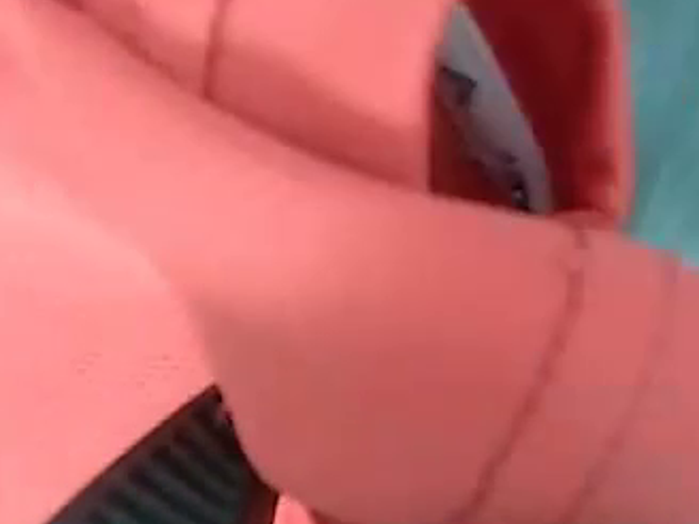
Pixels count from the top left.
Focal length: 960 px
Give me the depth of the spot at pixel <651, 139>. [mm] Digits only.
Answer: 122
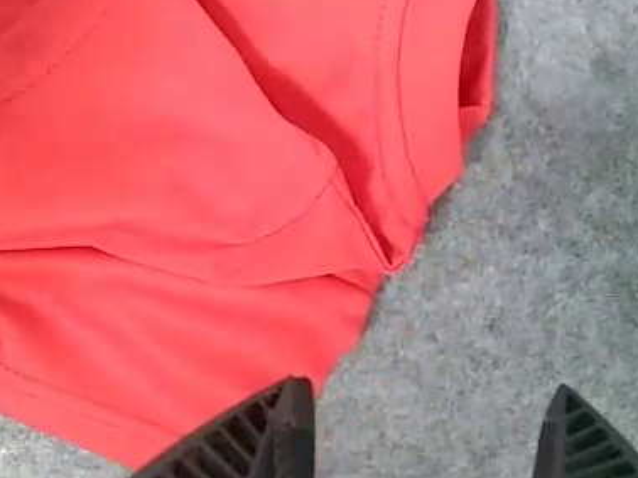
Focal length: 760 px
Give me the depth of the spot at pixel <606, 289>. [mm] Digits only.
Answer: 252
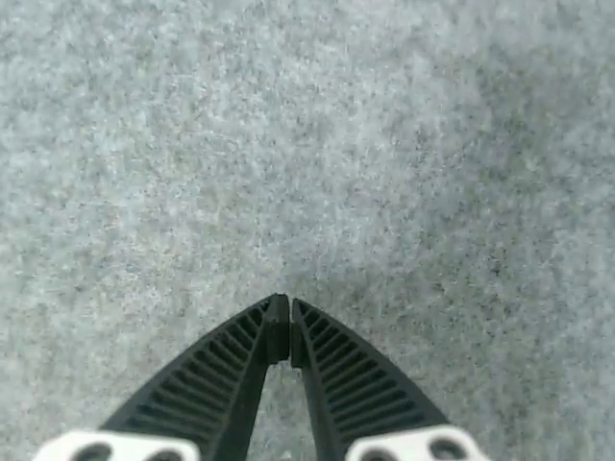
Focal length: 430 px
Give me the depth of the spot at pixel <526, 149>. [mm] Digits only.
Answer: 146
